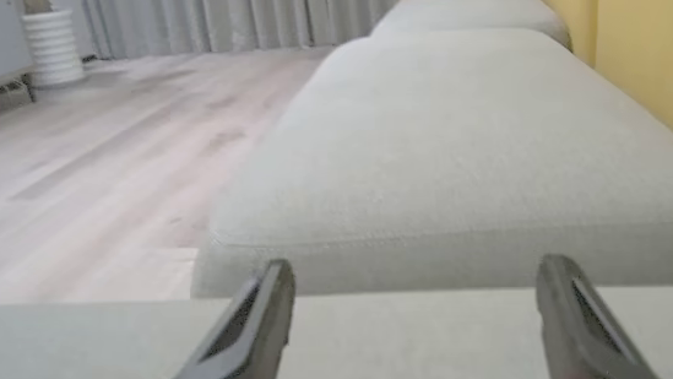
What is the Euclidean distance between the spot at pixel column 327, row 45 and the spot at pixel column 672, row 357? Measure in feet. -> ~11.6ft.
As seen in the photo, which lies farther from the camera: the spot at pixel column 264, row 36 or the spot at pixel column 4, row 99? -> The spot at pixel column 264, row 36.
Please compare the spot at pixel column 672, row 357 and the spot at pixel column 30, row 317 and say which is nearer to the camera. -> The spot at pixel column 672, row 357.
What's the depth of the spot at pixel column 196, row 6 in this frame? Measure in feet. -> ~12.7ft.
